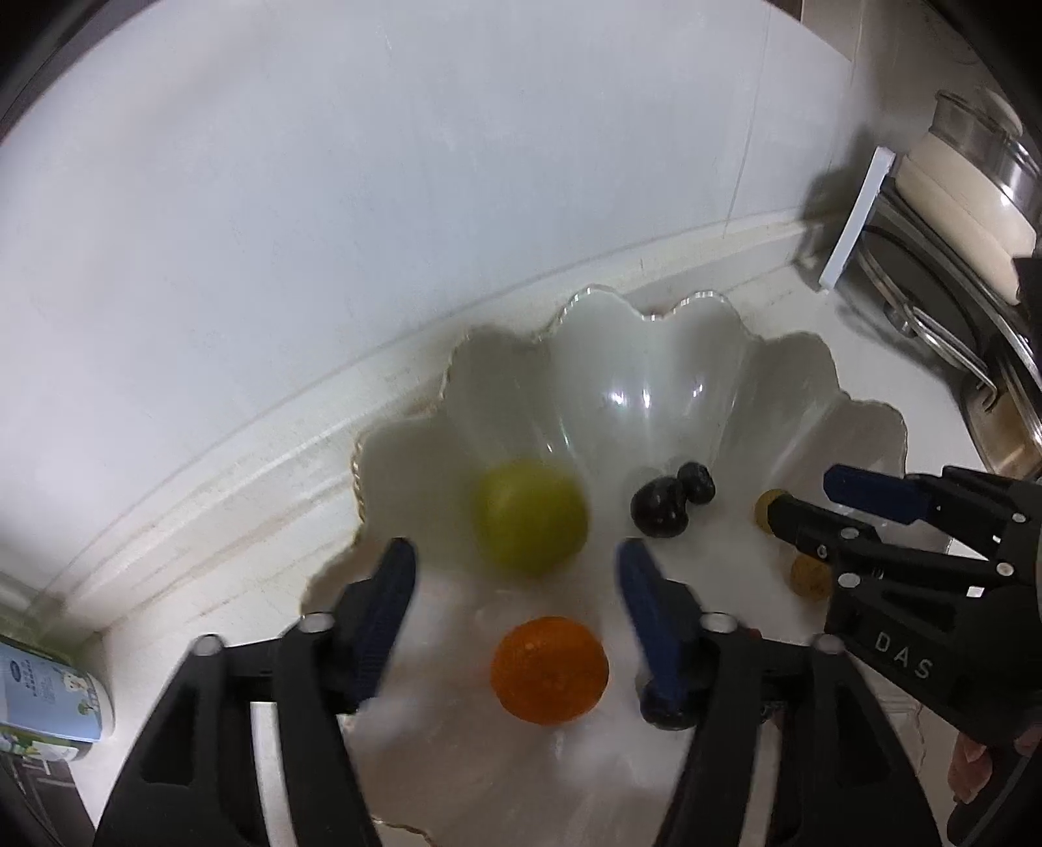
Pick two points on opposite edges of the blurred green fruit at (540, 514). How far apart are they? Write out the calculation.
Actual span ≈ 4.7 cm
Endpoints: (474, 527), (588, 506)
Span in the image = √((588 − 474)² + (527 − 506)²) = 116 px
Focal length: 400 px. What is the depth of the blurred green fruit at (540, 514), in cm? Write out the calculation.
Distance = focal length × actual span ÷ span in the image = 400 × 4.7 ÷ 116 = 16.2 cm
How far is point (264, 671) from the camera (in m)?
0.063
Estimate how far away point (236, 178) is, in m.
0.083
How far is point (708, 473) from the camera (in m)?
0.180
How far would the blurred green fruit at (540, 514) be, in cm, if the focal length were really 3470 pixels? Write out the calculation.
Distance = focal length × actual span ÷ span in the image = 3470 × 4.7 ÷ 116 = 140.6 cm
